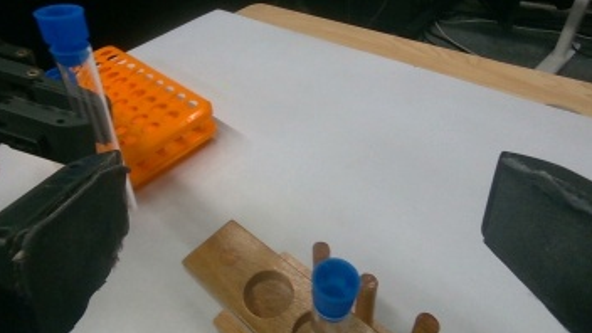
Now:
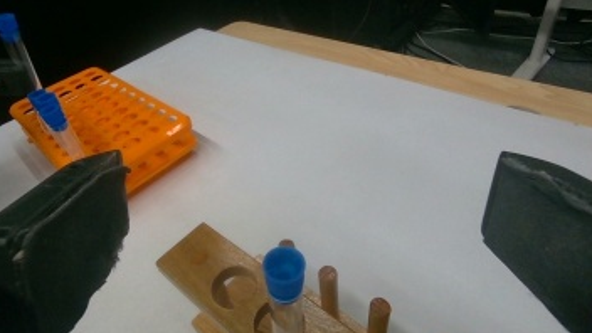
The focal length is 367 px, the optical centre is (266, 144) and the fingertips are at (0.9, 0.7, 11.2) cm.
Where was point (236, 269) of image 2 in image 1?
[269, 274]
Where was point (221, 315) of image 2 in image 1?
[255, 324]
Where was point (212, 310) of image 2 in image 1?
[245, 318]
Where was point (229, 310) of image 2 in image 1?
[264, 319]
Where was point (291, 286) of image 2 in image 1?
[343, 304]
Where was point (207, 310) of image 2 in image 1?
[238, 316]
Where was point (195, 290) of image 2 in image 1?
[226, 294]
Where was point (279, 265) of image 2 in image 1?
[330, 280]
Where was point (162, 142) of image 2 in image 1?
[181, 127]
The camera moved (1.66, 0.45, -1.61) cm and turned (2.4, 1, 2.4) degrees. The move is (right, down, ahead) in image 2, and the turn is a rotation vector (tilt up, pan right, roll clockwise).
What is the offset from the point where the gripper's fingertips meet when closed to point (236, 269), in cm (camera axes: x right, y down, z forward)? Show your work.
Same point in image 1: (269, 274)
Lens distortion: small
With the camera's turn undone = (269, 274) rotated by (-2.4, -1, -2.4) degrees = (268, 291)
Parallax in x = 268 - 236 = 32 px
Pixels from centre = 268 - 266 = 2 px
Depth = (focal length · move right - pixels from centre · move ahead) / parallax = (367 · 1.66 - 2 · (-1.61)) / 32 = (609.22 - (-3.22)) / 32 = 612.44 / 32 = 19.1 cm
Right of the camera = (x - centre x) · depth / focal length = (236 - 266) · 19.1 / 367 = -1.6 cm
Down from the camera = (y - centre y) · depth / focal length = (269 - 144) · 19.1 / 367 = 6.5 cm
Offset = (right, down, depth) - fingertips = (-1.6, 6.5, 19.1) - (0.9, 0.7, 11.2) = (-2.5, 5.8, 7.9) cm
Between the fingers? no
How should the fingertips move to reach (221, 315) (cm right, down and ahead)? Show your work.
Same point in image 1: (255, 324)
Lens distortion: small
With the camera's turn undone = (255, 324) rotated by (-2.4, -1, -2.4) degrees = (256, 344)
Parallax in x = 256 - 221 = 35 px
Pixels from centre = 256 - 266 = -10 px
Depth = (focal length · move right - pixels from centre · move ahead) / parallax = (367 · 1.66 - (-10) · (-1.61)) / 35 = (609.22 - 16.1) / 35 = 593.12 / 35 = 16.9 cm
Right of the camera = (x - centre x) · depth / focal length = (221 - 266) · 16.9 / 367 = -2.1 cm
Down from the camera = (y - centre y) · depth / focal length = (315 - 144) · 16.9 / 367 = 7.9 cm
Offset = (right, down, depth) - fingertips = (-2.1, 7.9, 16.9) - (0.9, 0.7, 11.2) = (-3.0, 7.2, 5.7) cm
Between the fingers? no
